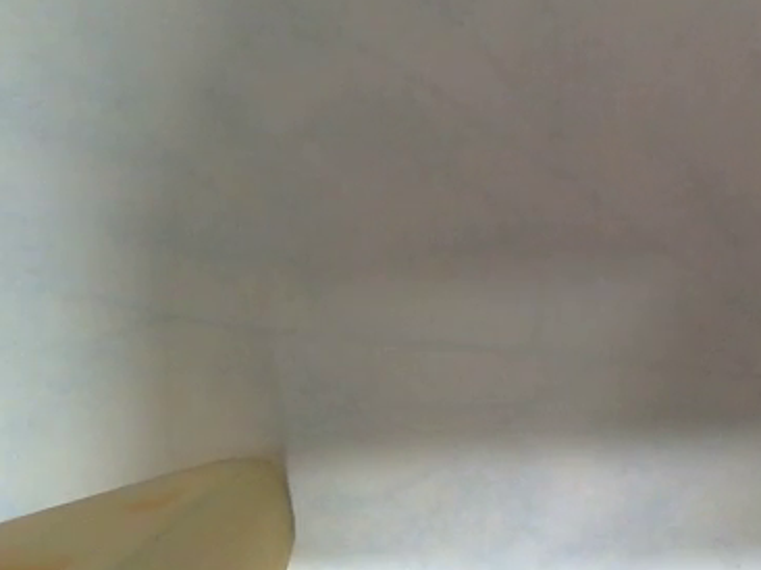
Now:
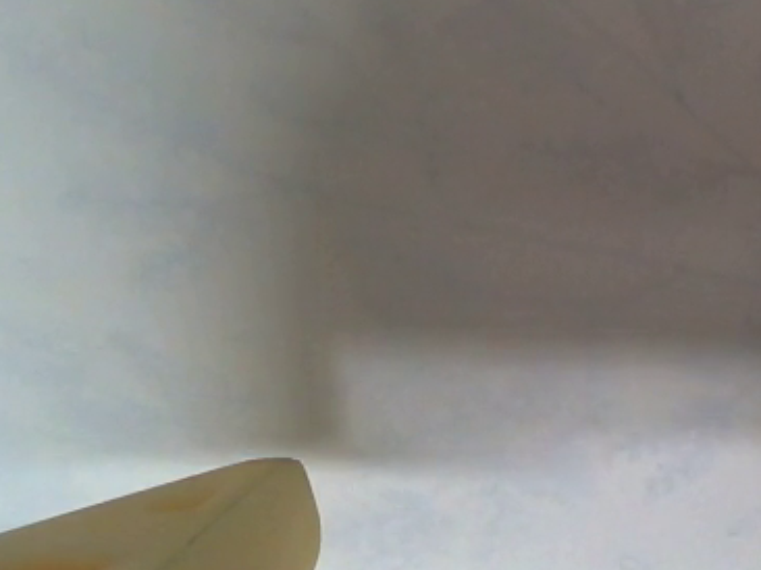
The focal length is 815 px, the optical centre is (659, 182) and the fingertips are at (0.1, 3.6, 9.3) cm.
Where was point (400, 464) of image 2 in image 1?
out of view
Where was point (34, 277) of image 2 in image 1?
out of view
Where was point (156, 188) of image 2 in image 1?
[10, 336]
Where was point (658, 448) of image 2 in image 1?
[600, 549]
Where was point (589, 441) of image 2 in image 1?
[523, 549]
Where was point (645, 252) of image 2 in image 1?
[550, 345]
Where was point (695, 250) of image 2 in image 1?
[605, 337]
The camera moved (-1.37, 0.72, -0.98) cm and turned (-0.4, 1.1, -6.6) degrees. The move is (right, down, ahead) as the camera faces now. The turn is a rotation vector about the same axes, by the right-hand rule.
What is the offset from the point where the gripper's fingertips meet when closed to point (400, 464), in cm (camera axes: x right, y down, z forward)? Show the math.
In image 1: out of view, so can't triangulate
Depth ≈ 10.6 cm
Right of the camera = (x - centre x) · depth / focal length = (400 - 659) · 10.6 / 815 = -3.4 cm
Down from the camera = (y - centre y) · depth / focal length = (464 - 182) · 10.6 / 815 = 3.7 cm
Offset = (right, down, depth) - fingertips = (-3.4, 3.7, 10.6) - (0.1, 3.6, 9.3) = (-3.5, 0.1, 1.3) cm
Between the fingers? maybe
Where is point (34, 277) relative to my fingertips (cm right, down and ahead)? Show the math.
In image 1: out of view, so can't triangulate
Depth ≈ 10.1 cm
Right of the camera ≈ -7.9 cm
Down from the camera ≈ 1.2 cm
Offset = (right, down, depth) - fingertips = (-7.9, 1.2, 10.1) - (0.1, 3.6, 9.3) = (-8.0, -2.4, 0.8) cm
Between the fingers? no
